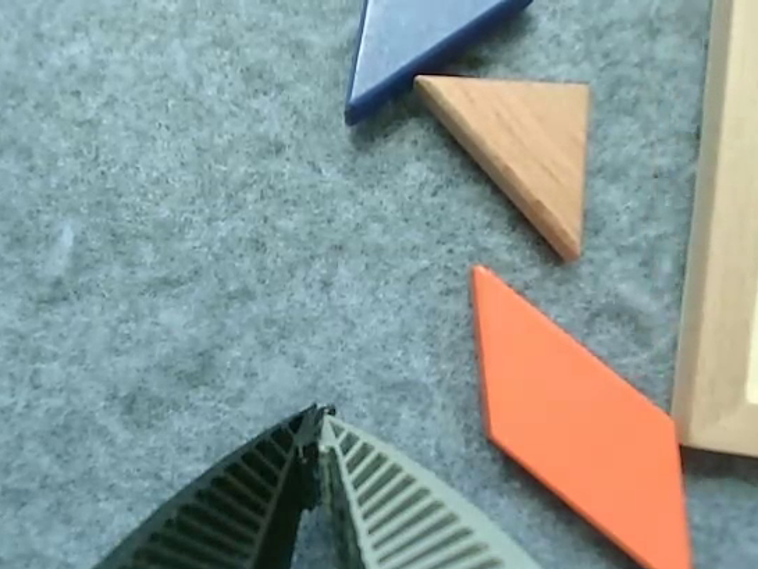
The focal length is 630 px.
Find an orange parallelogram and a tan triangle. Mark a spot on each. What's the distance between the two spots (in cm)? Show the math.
Orange parallelogram: at (583, 425), depth ≈ 12.0 cm
Tan triangle: at (527, 139), depth ≈ 12.4 cm
Gap in the image plane ≈ 5.6 cm
Depth gap = 12.4 − 12.0 = 0.4 cm
Distance = √(gap in the image plane² + depth gap²) = √(5.6² + 0.4²) = 5.6 cm
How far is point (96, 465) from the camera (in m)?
0.13
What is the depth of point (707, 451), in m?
0.13
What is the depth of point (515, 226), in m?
0.13
